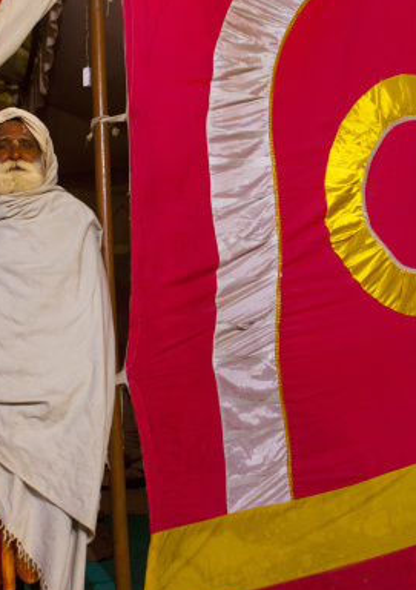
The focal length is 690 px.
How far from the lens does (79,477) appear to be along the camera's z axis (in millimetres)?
2035

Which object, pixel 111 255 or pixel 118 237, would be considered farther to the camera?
pixel 118 237

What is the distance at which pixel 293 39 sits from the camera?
2.36 metres

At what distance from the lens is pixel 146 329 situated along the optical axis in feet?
7.03

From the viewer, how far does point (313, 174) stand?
2352 millimetres

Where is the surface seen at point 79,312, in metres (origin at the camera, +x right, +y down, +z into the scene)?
(-0.38, 0.05, 2.09)

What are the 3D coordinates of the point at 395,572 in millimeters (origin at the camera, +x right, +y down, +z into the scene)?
(629, 929, 2312)

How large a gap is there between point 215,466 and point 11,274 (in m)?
0.85

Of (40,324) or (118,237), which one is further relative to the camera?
(118,237)

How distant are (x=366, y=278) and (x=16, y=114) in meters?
1.28

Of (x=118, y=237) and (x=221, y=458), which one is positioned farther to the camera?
(x=118, y=237)

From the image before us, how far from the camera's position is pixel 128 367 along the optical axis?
6.95 feet

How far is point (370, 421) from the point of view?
234 centimetres

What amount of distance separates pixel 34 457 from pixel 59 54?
7.19ft

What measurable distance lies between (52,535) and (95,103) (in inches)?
51.5

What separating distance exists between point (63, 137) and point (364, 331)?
3.09 m

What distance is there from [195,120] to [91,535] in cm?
131

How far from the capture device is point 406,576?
2323mm

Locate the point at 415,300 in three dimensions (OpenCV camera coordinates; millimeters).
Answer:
(744, 19, 2440)

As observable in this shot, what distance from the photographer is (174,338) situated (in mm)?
2168

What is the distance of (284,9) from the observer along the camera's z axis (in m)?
2.35
